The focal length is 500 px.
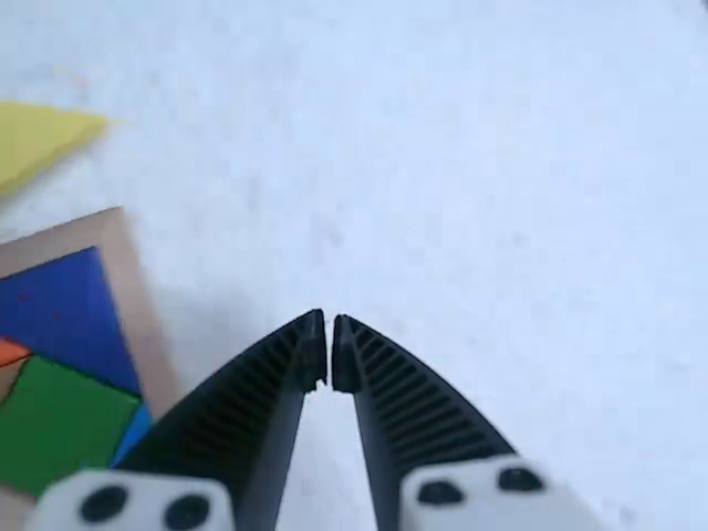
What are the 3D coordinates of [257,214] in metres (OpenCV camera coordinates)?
(-0.030, -0.014, 0.164)

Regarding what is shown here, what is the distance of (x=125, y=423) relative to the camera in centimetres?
14.9

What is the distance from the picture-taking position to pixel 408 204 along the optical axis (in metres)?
0.171

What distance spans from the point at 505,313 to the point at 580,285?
0.028 meters

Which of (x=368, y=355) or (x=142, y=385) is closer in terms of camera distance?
(x=368, y=355)

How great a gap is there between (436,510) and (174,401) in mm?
103

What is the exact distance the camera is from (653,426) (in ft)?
0.552

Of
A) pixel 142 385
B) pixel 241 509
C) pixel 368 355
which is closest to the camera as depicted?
pixel 241 509

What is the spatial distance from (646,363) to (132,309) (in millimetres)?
169

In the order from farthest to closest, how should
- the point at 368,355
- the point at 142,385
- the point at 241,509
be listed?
1. the point at 142,385
2. the point at 368,355
3. the point at 241,509

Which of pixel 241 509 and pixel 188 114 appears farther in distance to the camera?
pixel 188 114

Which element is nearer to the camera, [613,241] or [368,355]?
[368,355]

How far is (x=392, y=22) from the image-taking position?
0.592ft

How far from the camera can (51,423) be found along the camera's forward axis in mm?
148

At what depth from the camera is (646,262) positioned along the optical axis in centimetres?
17.4

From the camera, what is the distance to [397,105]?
17.5 centimetres

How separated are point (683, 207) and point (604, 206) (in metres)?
0.028

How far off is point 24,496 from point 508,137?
191 millimetres

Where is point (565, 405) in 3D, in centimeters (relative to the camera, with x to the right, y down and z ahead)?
(7.2, 4.9, 16.7)

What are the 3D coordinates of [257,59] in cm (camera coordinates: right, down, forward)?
(-3.1, -6.8, 17.4)

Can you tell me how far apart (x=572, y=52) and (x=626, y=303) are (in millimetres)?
91

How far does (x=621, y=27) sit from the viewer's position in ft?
0.601

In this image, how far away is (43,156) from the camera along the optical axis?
164mm
